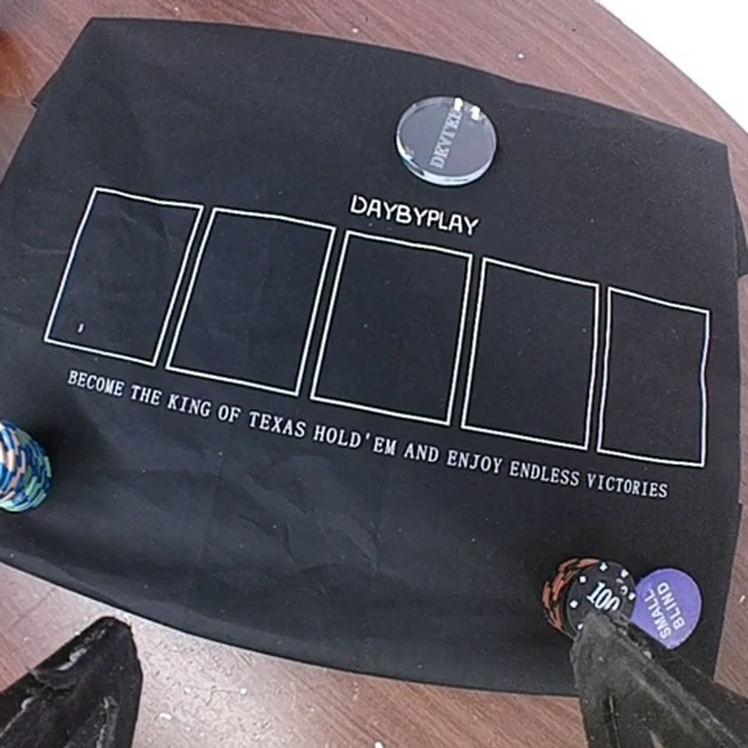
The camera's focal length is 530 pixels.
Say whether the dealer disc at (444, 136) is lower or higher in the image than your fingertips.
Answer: In the image, the dealer disc at (444, 136) appears higher than the fingertips.
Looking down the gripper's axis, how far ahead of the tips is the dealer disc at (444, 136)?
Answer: About 10.2 inches, forward only.
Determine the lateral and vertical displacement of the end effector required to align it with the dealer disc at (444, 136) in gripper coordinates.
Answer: It's 2.2 inches right and 3.9 inches up in the gripper's frame.
